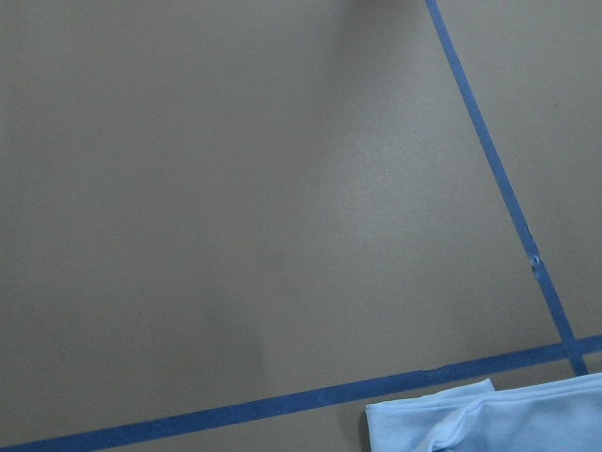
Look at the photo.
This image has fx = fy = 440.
1. Give me the depth of the spot at (x=29, y=286). Roughly is fine. Answer in a sentence.
I'd estimate 26 cm.
2. hey which is further back, the spot at (x=43, y=49) or the spot at (x=75, y=258)
Tell me briefly.
The spot at (x=43, y=49), by depth.
3. The spot at (x=547, y=354): more than 10 cm from the lens or not? (Y/N)
Y
4. In three-dimensional space, how far apart are the spot at (x=43, y=49) and the spot at (x=555, y=378)? Roughly is fine. Answer in a sentence.
I'd say 43 cm.
5. distance the spot at (x=75, y=258) and the spot at (x=547, y=354)
Roughly is fine. Answer in a sentence.
I get 30 cm.
6. How much distance lies between the spot at (x=269, y=280) and the spot at (x=29, y=286), point to point? Roughly is fine. Tell me briefly.
Around 14 cm.
7. The spot at (x=555, y=378) — depth? Roughly is fine. Tell me briefly.
About 27 cm from the camera.
8. From the viewpoint of this shot, is the spot at (x=269, y=280) under 10 cm away? (Y/N)
N
